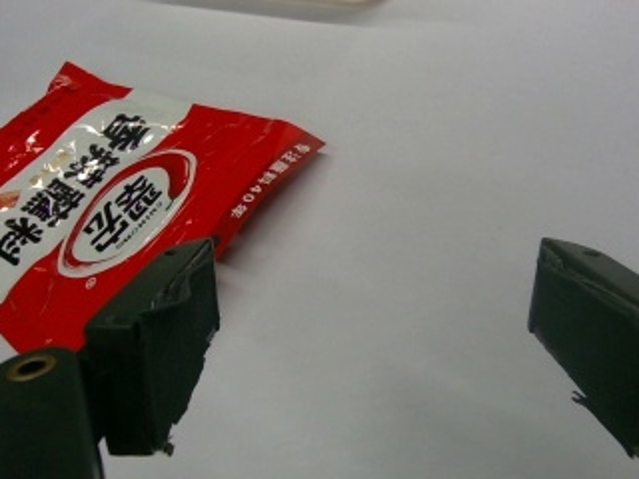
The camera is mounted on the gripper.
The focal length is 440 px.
Say the depth of pixel <434, 154>. Answer in cm. Approx. 21.1 cm
Say the depth of pixel <618, 336>. Answer in cm. Approx. 6.6 cm
Say the depth of pixel <52, 286>. Answer in cm. Approx. 20.9 cm
